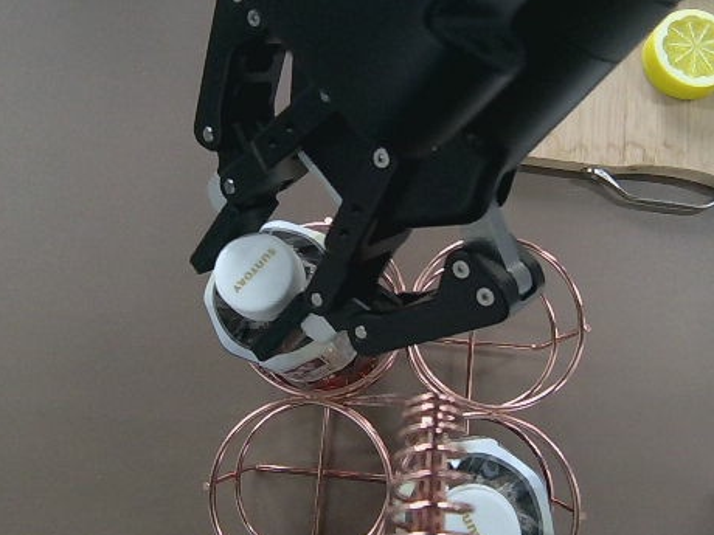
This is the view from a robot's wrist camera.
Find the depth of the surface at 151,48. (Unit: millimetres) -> 511 millimetres
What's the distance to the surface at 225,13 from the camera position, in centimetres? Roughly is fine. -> 24 centimetres
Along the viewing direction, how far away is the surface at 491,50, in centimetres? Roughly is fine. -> 13 centimetres
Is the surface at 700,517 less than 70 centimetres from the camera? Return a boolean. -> true
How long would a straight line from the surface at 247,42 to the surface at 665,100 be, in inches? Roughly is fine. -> 14 inches
